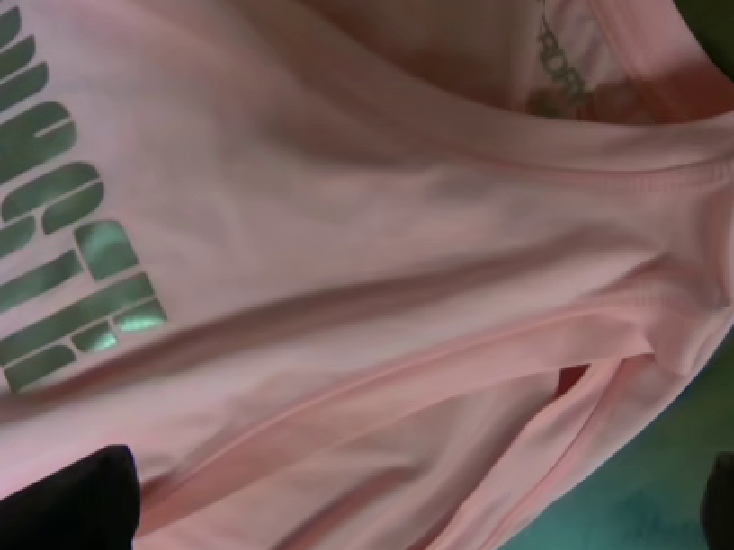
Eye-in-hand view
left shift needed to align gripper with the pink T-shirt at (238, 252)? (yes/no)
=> Yes
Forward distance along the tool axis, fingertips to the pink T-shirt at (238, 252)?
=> Approximately 11.3 cm
